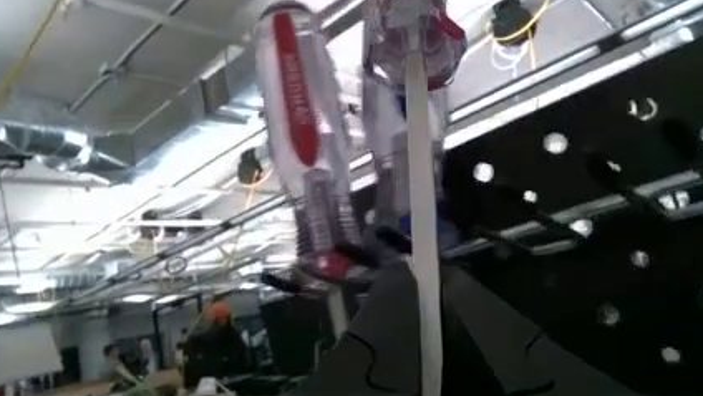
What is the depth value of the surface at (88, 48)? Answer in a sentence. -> The surface at (88, 48) sits about 3.2 metres away.
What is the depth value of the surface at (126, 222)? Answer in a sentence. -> The surface at (126, 222) sits about 4.6 metres away.
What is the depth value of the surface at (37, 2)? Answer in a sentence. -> The surface at (37, 2) sits about 2.7 metres away.
